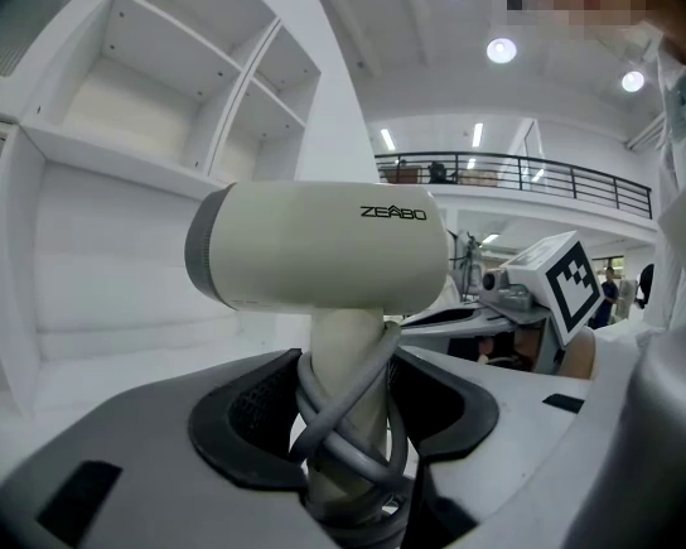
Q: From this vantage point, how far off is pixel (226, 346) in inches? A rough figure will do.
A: Roughly 24in.
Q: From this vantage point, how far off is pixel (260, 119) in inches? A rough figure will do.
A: Roughly 20in.
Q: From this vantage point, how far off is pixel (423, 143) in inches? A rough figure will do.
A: Roughly 157in.
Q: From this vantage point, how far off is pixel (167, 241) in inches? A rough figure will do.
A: Roughly 18in.
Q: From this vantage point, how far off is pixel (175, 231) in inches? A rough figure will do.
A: Roughly 19in.
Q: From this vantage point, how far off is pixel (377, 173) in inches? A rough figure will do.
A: Roughly 78in.
